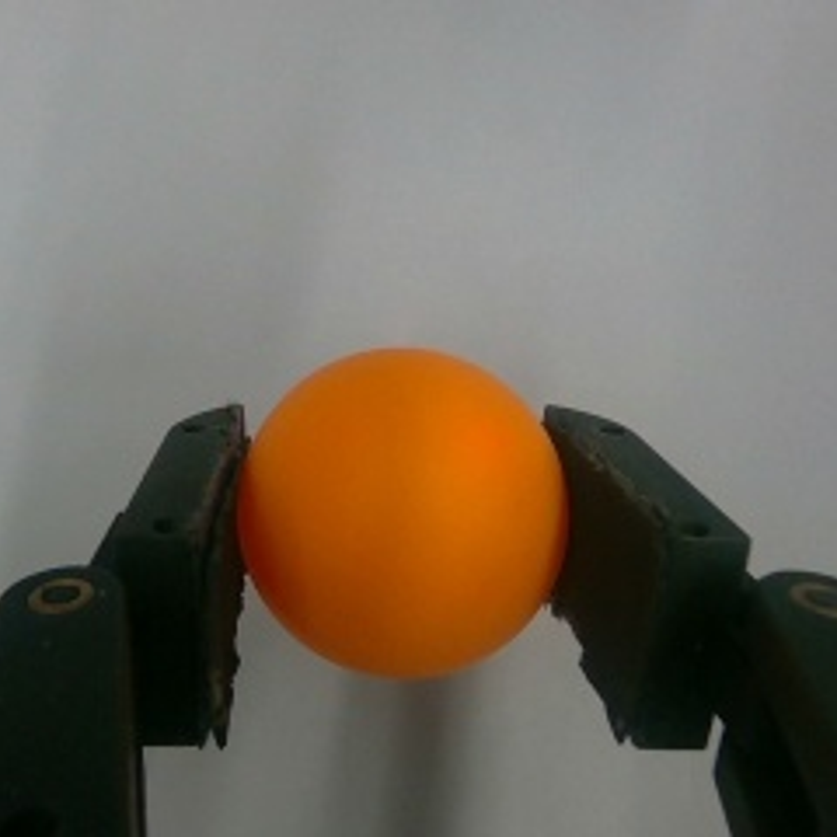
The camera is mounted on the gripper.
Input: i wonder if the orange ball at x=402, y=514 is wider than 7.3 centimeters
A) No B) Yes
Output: A
